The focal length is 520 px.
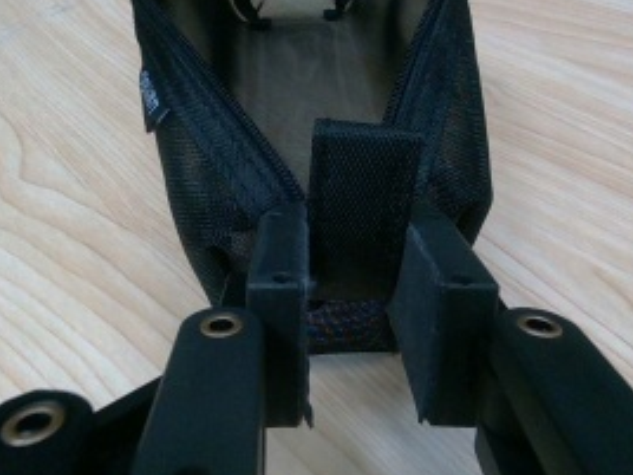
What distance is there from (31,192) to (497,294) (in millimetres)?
190

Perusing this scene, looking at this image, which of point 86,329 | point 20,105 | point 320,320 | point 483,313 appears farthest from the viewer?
point 20,105

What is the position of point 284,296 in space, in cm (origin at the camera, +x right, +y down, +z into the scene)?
(-0.5, 0.8, 7.3)

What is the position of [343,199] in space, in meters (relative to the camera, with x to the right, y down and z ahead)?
(0.004, -0.006, 0.086)

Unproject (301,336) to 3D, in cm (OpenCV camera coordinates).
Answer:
(-0.2, 1.4, 7.5)

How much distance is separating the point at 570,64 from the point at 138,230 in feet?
0.675

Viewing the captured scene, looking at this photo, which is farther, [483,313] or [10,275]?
[10,275]

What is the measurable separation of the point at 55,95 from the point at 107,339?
142 mm

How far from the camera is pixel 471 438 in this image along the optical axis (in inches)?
5.44

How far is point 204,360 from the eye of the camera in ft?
0.211

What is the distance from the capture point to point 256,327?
0.232 feet

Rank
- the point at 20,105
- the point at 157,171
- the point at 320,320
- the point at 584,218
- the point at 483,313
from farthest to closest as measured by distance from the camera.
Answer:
the point at 20,105 → the point at 157,171 → the point at 584,218 → the point at 320,320 → the point at 483,313

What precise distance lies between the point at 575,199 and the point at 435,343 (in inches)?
5.41

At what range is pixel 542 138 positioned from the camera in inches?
8.22

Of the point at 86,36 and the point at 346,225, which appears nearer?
the point at 346,225

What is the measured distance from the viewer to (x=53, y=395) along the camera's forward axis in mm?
62

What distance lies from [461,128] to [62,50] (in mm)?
242

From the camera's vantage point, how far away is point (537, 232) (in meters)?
0.180

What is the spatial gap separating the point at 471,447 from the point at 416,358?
0.067 meters

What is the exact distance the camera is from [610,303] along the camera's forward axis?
16.2 cm

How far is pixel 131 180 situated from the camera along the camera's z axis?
20.2 centimetres

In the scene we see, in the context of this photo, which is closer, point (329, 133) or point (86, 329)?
point (329, 133)

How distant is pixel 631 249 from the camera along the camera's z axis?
0.174 metres
